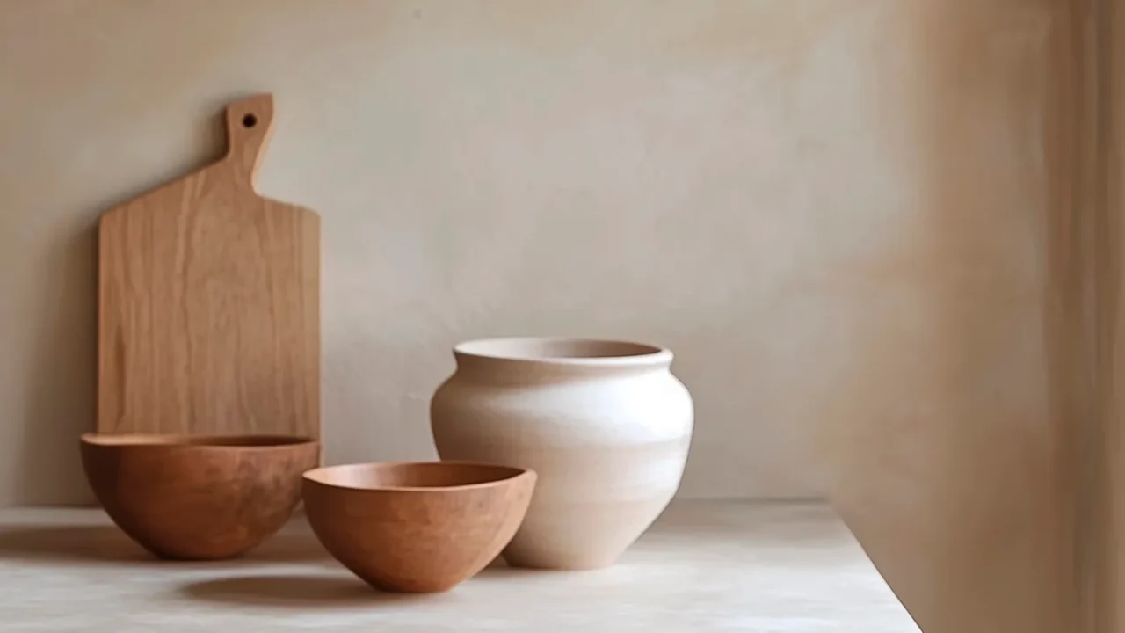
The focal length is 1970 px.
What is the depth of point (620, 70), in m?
1.571
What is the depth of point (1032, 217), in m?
1.552
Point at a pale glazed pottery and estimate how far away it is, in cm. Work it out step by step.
Position in the image: (571, 437)
Endpoints: (454, 356), (666, 503)
Size in pixels = √((666 − 454)² + (503 − 356)²) = 258 px
Real size ≈ 17.5 cm
Distance from the camera = focal length × real size ÷ size in pixels = 1970 × 17.5 ÷ 258 = 133.6 cm
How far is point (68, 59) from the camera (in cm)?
159.6
